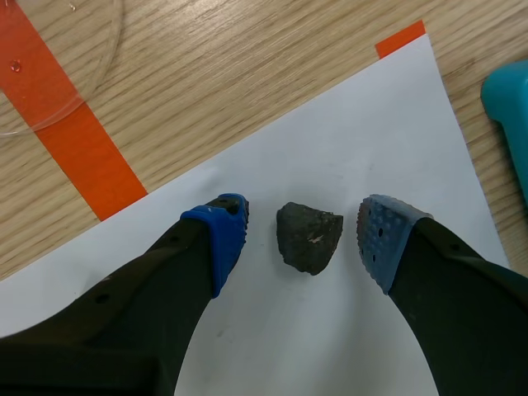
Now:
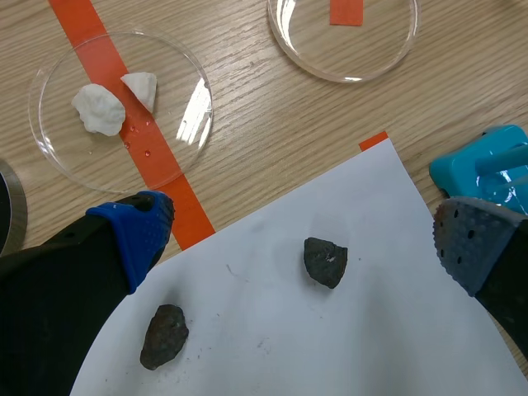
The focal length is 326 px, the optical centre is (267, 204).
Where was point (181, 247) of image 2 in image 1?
[99, 217]
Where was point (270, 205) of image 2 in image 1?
[229, 151]
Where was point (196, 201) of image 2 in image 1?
[113, 147]
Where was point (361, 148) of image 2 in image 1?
[379, 53]
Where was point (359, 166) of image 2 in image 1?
[372, 84]
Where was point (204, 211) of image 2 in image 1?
[126, 162]
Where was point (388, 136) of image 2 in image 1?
[425, 30]
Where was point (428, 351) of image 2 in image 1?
hidden
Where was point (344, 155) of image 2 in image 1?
[350, 65]
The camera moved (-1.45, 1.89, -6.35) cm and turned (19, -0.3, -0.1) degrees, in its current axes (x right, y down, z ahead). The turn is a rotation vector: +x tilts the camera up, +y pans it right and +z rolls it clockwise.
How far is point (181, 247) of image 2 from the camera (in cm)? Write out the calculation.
In image 1: (99, 217)
Lens distortion: small
With the camera's turn undone = (99, 217) rotated by (-19, 0.3, 0.1) degrees = (89, 330)
Parallax in x = 89 − 181 = -92 px
Pixels from centre = 89 − 267 = -178 px
Depth = (focal length × move right − pixels from centre × move ahead) ÷ parallax = (326 × (-1.45) − (-178) × (-6.35)) ÷ (-92) = (-472.7 − 1130.3) ÷ (-92) = -1603 ÷ (-92) = 17.4 cm
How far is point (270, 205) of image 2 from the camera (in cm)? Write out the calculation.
In image 1: (229, 151)
Lens distortion: small
With the camera's turn undone = (229, 151) rotated by (-19, 0.3, 0.1) degrees = (231, 260)
Parallax in y = 260 − 205 = 55 px
Pixels from centre = 260 − 204 = 56 px
Depth = (focal length × move down − pixels from centre × move ahead) ÷ parallax = (326 × 1.89 − 56 × (-6.35)) ÷ 55 = (616.14 − (-355.6)) ÷ 55 = 971.74 ÷ 55 = 17.7 cm
